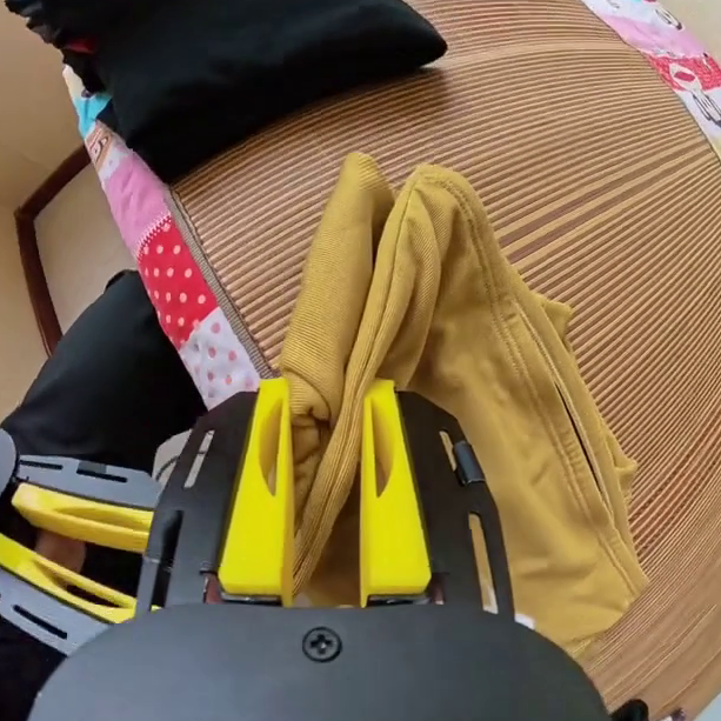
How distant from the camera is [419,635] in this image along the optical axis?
0.042 m

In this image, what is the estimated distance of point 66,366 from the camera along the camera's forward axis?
24.4 centimetres

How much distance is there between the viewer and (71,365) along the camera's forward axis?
9.69 inches

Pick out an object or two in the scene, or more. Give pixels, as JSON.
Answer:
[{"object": "brown long sleeve", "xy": [474, 332]}, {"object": "black folded garment", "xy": [227, 14]}]

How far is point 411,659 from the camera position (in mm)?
38

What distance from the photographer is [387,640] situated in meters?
0.041

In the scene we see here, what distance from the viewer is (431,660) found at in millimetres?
38

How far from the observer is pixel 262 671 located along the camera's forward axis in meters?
0.034

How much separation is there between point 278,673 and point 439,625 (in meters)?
0.028

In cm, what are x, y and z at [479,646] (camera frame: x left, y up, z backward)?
(-2.2, -4.7, -4.1)

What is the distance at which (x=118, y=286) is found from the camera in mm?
282

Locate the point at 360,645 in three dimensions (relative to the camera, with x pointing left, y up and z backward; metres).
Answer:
(-0.001, -0.045, -0.040)
